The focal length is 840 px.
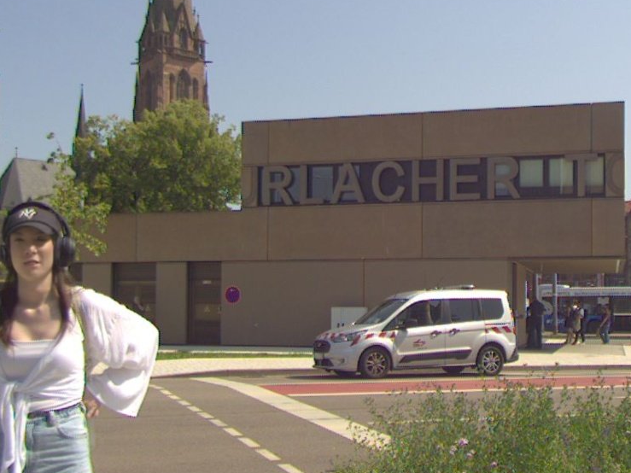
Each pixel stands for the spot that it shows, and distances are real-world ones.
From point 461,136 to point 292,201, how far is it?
6169 mm

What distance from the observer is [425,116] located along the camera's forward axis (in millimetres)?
27584

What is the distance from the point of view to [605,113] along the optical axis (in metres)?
25.7

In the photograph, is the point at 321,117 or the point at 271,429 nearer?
the point at 271,429

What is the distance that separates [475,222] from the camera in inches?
1056

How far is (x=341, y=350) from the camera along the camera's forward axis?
16.5 metres

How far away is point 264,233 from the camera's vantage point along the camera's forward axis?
95.9ft

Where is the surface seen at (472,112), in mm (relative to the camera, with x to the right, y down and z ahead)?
(5101, -3860, 27071)

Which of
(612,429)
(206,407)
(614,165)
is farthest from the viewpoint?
(614,165)

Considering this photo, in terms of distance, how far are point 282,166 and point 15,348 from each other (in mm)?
26694

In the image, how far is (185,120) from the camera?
7998 cm

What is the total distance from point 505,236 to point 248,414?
58.2ft

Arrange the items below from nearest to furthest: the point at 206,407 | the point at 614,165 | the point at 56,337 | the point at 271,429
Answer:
1. the point at 56,337
2. the point at 271,429
3. the point at 206,407
4. the point at 614,165

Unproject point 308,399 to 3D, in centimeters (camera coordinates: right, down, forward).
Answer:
(-9, 225, 1207)

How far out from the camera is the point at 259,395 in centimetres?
1225

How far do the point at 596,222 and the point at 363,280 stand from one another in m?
7.77

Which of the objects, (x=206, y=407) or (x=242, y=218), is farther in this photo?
(x=242, y=218)

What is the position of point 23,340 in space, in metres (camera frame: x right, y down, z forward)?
(-0.91, 0.32, 2.73)

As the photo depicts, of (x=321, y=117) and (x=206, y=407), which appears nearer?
(x=206, y=407)

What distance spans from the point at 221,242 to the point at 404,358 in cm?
1400

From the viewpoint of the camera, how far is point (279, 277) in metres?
29.0

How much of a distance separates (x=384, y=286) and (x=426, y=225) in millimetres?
2364

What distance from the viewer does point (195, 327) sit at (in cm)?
3024
